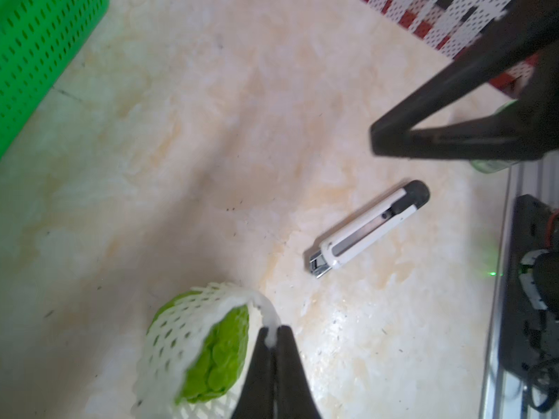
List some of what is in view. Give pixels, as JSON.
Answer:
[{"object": "white foam net", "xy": [174, 345]}, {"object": "green custard apple", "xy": [221, 359]}]

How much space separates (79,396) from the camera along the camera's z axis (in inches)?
6.41

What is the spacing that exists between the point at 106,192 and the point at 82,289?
0.246 ft

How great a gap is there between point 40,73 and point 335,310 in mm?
313

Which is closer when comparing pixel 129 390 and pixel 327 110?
pixel 129 390

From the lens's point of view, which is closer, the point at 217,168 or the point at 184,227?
the point at 184,227

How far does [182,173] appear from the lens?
22.1cm

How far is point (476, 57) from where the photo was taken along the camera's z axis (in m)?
0.081

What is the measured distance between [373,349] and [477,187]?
233 mm

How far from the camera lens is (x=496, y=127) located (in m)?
0.102

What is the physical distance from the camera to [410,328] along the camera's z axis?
232 mm

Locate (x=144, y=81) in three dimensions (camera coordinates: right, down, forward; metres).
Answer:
(-0.138, -0.122, 0.236)

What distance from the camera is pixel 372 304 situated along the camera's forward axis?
23.0 centimetres

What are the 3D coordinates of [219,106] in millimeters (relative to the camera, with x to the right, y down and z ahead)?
(-64, -103, 249)

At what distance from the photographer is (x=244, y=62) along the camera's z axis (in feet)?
0.888

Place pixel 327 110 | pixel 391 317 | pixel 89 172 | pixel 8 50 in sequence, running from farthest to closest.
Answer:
pixel 327 110 → pixel 391 317 → pixel 89 172 → pixel 8 50

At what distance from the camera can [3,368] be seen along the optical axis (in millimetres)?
157

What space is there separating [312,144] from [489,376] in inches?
10.97
